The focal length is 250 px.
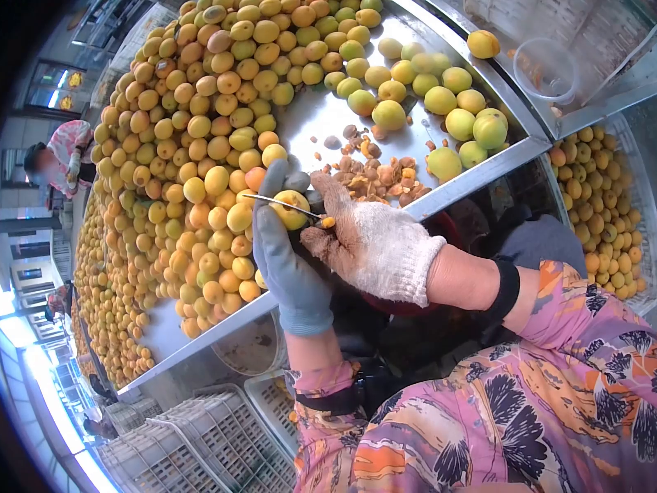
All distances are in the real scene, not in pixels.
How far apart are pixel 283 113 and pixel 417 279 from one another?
380 millimetres

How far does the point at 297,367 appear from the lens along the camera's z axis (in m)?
0.257

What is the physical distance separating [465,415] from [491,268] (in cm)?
14.7

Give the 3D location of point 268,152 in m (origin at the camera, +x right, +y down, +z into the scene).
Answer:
(-0.101, -0.152, 0.384)

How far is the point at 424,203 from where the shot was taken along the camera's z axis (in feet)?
0.927

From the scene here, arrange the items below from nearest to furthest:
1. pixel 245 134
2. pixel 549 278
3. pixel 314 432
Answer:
pixel 549 278, pixel 314 432, pixel 245 134

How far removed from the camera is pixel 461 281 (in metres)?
0.186

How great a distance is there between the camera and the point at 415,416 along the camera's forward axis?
0.202 metres

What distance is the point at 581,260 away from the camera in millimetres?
186

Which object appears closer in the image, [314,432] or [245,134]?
[314,432]

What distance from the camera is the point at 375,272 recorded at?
0.659 ft

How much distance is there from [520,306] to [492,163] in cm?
17.4

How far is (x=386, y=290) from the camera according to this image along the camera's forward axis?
204 mm

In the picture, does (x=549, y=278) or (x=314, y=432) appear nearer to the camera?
(x=549, y=278)

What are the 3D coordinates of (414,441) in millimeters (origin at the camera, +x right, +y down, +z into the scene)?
(71, 181, 172)

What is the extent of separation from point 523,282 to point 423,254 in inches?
3.92

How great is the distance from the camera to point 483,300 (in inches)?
7.15

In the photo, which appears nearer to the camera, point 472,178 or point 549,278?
point 549,278

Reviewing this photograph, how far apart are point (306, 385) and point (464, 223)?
0.577 metres

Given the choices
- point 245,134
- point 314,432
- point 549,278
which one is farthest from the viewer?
point 245,134

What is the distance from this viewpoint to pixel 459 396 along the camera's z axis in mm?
202

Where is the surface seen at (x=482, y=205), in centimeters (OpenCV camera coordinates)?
(42.1, -11.9, 60.1)

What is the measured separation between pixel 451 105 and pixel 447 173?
10.6 centimetres
